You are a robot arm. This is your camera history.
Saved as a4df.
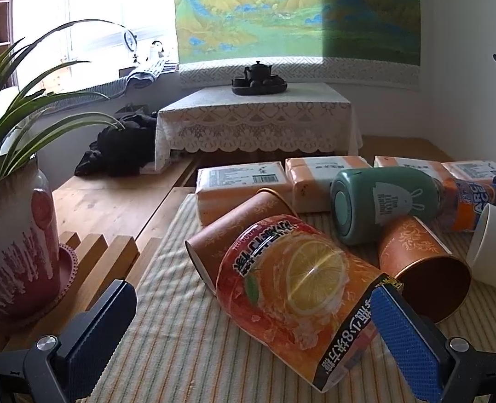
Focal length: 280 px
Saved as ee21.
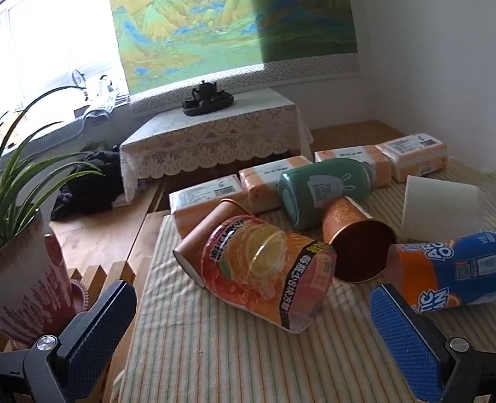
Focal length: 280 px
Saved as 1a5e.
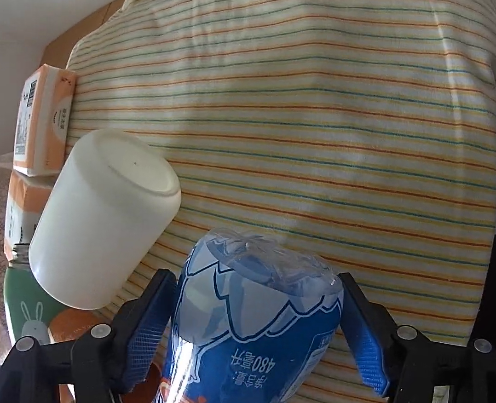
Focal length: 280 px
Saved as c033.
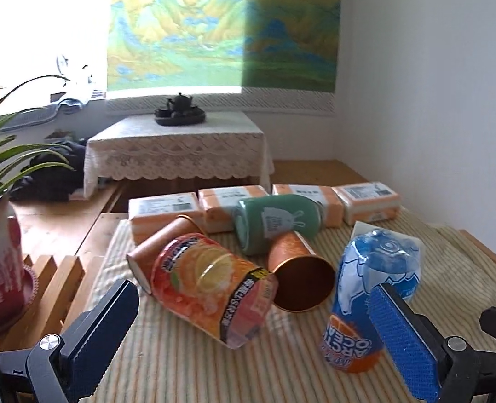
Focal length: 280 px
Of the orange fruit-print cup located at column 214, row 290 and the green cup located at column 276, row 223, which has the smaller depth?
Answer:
the orange fruit-print cup
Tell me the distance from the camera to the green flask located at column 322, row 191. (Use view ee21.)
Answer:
32.7 centimetres
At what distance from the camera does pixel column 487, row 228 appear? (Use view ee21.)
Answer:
27.3 centimetres
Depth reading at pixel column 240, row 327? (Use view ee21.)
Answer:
25.0 centimetres
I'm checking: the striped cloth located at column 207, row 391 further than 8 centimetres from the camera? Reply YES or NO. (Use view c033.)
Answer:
YES
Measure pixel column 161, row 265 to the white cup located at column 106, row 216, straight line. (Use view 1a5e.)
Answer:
6.7 centimetres
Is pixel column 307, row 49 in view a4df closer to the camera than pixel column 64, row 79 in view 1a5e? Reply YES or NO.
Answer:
NO
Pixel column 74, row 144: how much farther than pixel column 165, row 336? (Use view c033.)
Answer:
96.2 centimetres
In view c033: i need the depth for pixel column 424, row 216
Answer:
114.0 centimetres
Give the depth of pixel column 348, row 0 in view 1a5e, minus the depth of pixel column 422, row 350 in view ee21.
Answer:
6.4 centimetres
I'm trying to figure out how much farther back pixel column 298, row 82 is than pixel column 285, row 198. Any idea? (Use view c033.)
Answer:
130.1 centimetres
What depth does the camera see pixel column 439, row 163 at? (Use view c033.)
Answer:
101.6 centimetres
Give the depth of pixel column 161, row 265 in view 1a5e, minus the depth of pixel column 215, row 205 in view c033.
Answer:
-24.7 centimetres
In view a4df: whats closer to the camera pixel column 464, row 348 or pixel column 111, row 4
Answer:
pixel column 464, row 348
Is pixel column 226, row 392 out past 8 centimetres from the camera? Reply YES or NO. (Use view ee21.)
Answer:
YES
